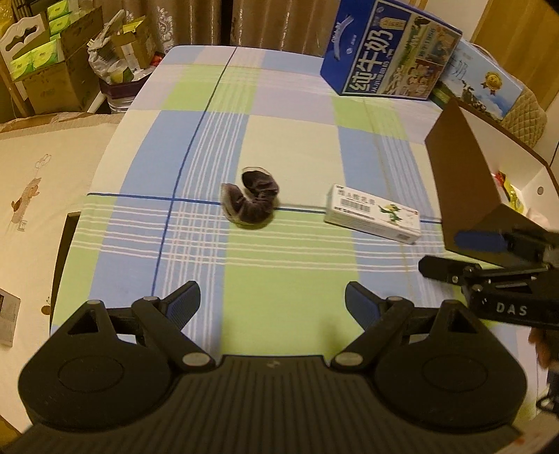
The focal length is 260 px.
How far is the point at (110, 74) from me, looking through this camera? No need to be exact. Along the camera's viewing axis, the point at (110, 74) is 734 mm out.
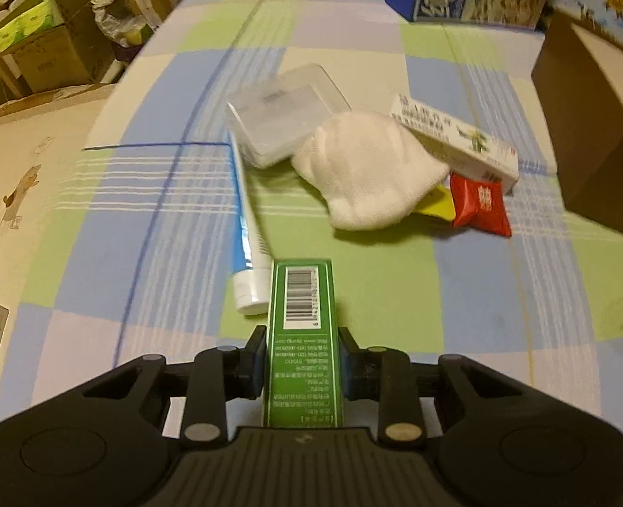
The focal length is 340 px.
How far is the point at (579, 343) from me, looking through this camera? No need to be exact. Along the camera's viewing axis, the point at (579, 343) is 205 mm out.
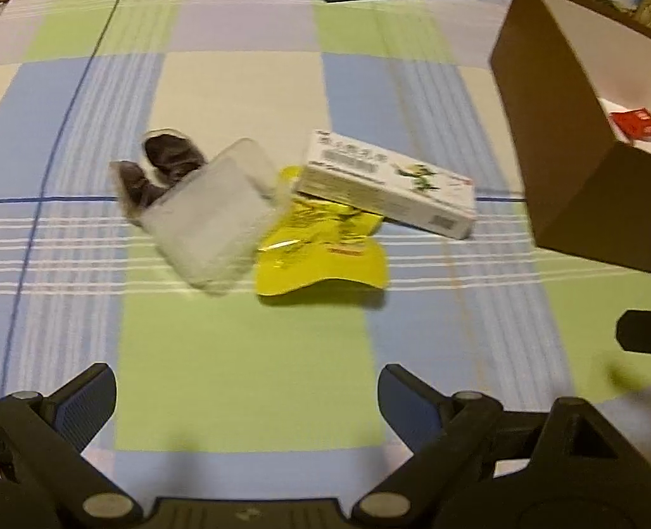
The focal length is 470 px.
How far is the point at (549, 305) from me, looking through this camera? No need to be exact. Along the camera's viewing axis, the point at (549, 305) is 323 mm out.
